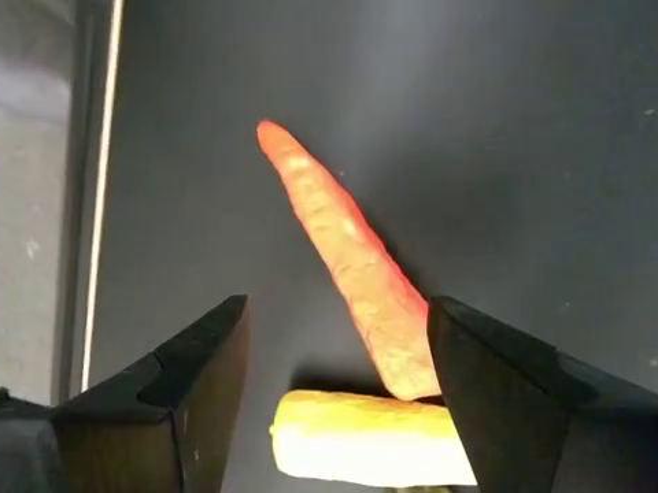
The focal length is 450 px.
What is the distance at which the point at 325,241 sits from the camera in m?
0.198

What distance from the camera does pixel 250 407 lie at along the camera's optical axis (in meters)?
0.239

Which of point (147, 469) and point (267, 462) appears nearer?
point (147, 469)

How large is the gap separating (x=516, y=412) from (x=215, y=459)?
52 mm

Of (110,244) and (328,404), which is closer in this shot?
(328,404)

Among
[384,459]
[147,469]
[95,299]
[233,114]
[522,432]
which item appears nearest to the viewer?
[147,469]

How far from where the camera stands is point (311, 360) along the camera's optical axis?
0.759 ft

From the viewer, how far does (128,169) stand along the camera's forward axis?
231mm

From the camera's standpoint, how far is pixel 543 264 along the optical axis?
21.0 cm

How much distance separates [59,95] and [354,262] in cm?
18.4

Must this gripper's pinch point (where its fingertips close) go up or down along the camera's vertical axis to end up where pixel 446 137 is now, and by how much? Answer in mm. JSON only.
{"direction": "up", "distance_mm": 68}

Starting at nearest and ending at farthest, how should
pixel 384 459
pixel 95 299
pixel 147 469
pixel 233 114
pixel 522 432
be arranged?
pixel 147 469, pixel 522 432, pixel 384 459, pixel 233 114, pixel 95 299

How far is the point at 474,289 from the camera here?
0.215 metres

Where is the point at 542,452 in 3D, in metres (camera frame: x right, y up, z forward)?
(0.032, -0.031, 0.068)

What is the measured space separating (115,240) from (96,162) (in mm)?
43

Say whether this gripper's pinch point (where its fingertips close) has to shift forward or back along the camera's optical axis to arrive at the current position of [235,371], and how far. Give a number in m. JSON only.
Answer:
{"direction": "back", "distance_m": 0.022}

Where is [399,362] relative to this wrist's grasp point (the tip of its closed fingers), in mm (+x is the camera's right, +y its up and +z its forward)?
(25, -32, 83)

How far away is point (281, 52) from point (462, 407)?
0.596ft

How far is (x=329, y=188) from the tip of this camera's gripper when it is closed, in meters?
0.103

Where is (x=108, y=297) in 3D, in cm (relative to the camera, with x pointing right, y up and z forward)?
(-12.3, -2.9, 24.3)

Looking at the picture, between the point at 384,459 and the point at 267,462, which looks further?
the point at 267,462

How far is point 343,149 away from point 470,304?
0.096m

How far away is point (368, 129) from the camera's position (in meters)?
0.212

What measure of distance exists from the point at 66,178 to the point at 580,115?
0.847ft

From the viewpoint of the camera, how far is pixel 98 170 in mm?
233

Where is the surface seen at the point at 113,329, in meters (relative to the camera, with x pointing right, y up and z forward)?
(-0.122, -0.047, 0.245)

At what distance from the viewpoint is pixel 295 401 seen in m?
0.214
